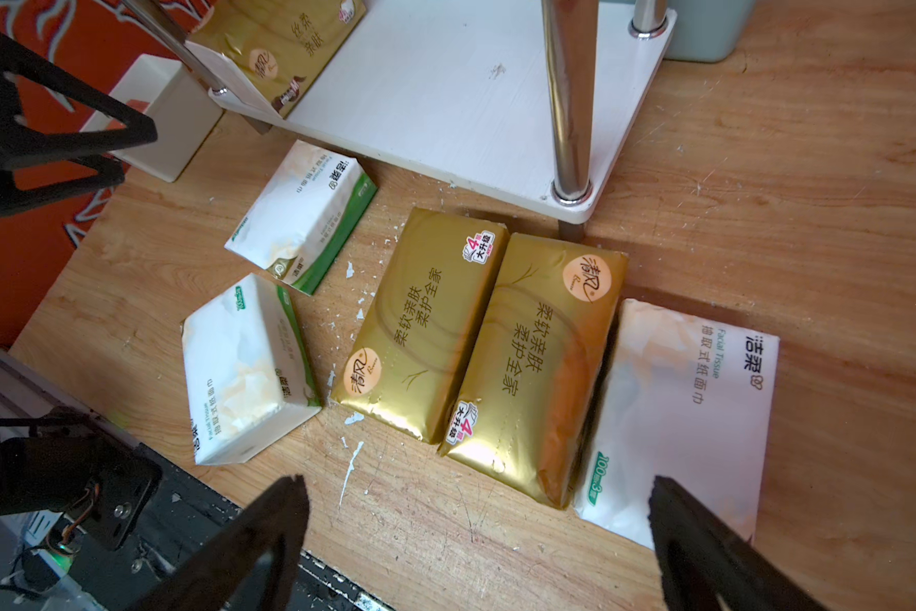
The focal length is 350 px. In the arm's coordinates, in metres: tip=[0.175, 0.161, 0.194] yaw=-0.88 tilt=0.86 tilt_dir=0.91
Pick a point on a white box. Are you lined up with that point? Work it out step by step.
White box: at (689, 407)
Spot straight below the gripper: (531, 472)
Gap right in the picture: about 0.093 m
Gap up in the picture: about 0.034 m
Picture right, in the arm's axes = (cos(yaw), sin(yaw)) = (cos(-0.88), sin(-0.88)) = (0.637, -0.771)
Picture up, in the arm's axes = (-sin(yaw), cos(yaw)) = (0.771, 0.637)
Move = gap right * picture right + gap up * picture up = 0.093 * (0.637, -0.771) + 0.034 * (0.771, 0.637) = (0.085, -0.050) m
Target = tip + move = (0.175, 0.161) + (0.085, -0.050) = (0.260, 0.111) m
Length of the move = sqrt(0.085^2 + (-0.050)^2) = 0.099 m
Lined up (within 0.02 m)? 0.099 >= 0.02, so no
